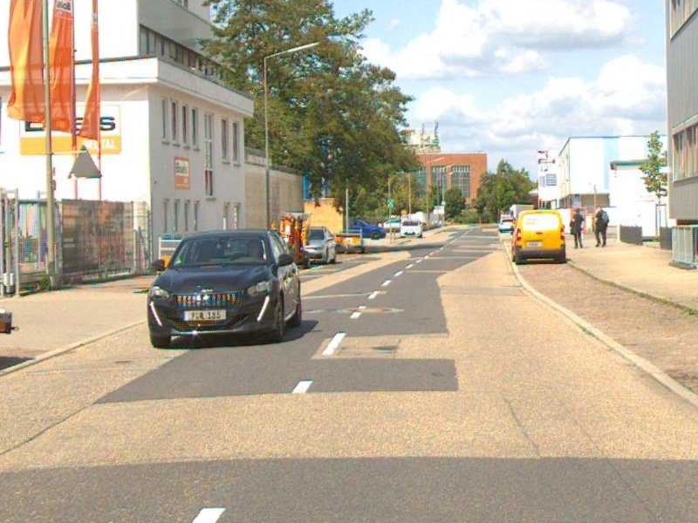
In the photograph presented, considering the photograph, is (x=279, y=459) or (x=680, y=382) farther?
(x=680, y=382)

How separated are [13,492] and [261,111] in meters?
59.3

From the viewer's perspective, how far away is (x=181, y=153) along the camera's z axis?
4726 cm

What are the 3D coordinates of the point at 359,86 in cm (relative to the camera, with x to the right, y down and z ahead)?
(60, -930, 7849)

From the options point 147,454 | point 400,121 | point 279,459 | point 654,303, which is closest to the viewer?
point 279,459

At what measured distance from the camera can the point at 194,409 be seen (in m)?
12.0

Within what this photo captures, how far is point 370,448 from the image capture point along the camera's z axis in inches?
376

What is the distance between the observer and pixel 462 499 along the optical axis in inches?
305

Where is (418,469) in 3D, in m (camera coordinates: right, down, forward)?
(0.43, 1.22, 8.71)

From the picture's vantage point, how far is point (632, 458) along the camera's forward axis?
9.13 meters

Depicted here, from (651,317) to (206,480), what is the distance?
49.6 feet

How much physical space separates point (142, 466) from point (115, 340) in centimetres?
1162

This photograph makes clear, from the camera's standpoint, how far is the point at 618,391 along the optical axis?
42.9ft

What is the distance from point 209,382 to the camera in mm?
14022

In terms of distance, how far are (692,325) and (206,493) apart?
45.6ft

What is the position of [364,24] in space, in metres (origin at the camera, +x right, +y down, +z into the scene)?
(0.85, -12.42, 77.25)

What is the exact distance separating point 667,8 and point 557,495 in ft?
145

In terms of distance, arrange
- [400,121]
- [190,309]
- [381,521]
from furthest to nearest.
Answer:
[400,121] → [190,309] → [381,521]

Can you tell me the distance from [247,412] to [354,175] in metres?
63.9

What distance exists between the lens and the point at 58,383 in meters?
14.8

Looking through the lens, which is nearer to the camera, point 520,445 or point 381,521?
point 381,521

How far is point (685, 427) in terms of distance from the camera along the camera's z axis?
10637 millimetres

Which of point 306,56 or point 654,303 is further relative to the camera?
point 306,56
